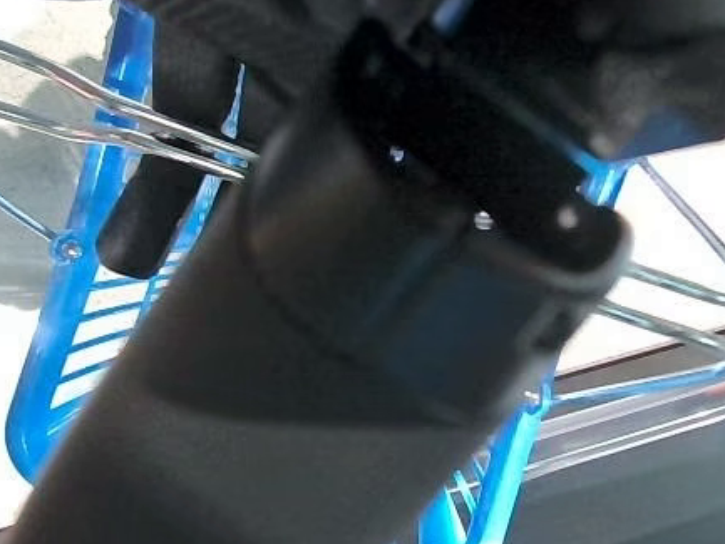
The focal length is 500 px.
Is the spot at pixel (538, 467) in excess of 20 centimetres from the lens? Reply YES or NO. YES
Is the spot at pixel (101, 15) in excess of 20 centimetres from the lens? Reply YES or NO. YES
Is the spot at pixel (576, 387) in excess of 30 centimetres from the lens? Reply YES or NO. YES
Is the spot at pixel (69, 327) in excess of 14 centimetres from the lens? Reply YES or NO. YES
